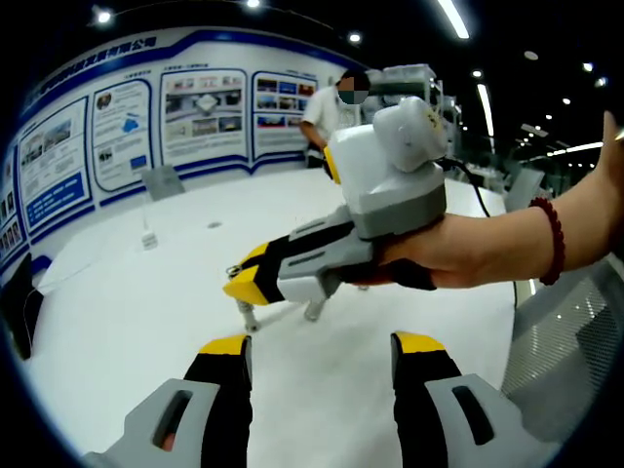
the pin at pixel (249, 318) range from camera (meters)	0.194
